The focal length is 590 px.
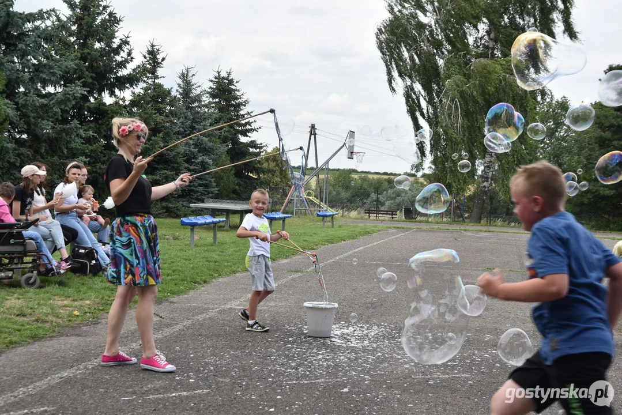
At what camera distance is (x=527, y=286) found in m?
2.21

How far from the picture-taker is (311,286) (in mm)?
8258

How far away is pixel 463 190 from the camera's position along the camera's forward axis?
2644 centimetres

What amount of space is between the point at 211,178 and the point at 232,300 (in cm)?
2189

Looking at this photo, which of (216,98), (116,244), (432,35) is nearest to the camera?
(116,244)

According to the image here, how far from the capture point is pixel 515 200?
96.0 inches

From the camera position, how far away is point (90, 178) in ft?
69.3

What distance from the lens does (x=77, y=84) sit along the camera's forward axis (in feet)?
62.5

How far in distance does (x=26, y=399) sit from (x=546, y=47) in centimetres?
551

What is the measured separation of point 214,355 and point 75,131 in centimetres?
1593

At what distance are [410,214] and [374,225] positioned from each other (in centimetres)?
1057

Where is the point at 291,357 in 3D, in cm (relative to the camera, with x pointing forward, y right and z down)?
(464, -15, 118)

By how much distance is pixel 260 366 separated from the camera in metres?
4.38

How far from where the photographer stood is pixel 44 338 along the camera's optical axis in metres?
5.15

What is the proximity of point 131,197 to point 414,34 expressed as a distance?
2532cm

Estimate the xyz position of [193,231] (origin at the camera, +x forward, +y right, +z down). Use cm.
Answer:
(1255, -250, 52)

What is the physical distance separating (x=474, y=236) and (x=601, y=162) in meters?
12.3

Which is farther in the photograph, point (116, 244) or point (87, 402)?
point (116, 244)

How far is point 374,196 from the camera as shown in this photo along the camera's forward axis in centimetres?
3962

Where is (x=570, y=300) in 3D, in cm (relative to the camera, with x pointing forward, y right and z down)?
(222, 98, 35)

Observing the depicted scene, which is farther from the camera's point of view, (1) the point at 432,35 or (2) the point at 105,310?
(1) the point at 432,35

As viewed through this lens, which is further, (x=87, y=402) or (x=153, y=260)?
(x=153, y=260)

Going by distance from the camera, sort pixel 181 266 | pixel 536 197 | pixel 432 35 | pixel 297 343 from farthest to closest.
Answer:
1. pixel 432 35
2. pixel 181 266
3. pixel 297 343
4. pixel 536 197
